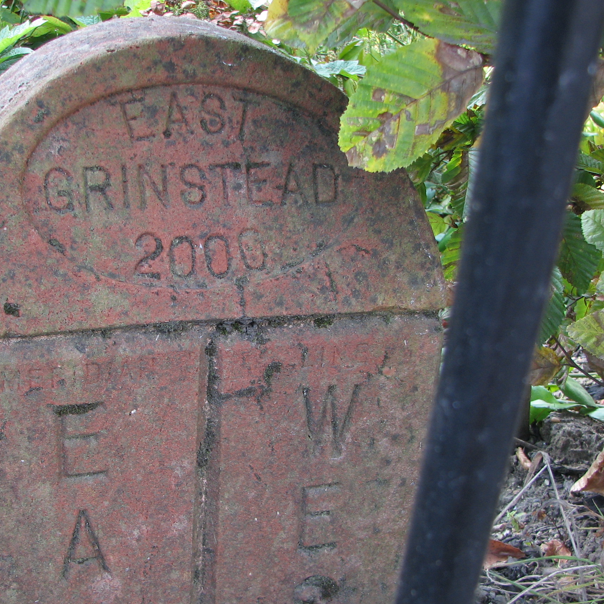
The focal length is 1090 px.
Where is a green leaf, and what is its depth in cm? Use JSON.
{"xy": [407, 103], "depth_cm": 54.1}
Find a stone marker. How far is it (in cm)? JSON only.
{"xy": [180, 350], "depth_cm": 60.5}
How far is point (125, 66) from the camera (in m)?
0.560
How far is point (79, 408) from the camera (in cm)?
59.9
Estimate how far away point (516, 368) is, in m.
0.330
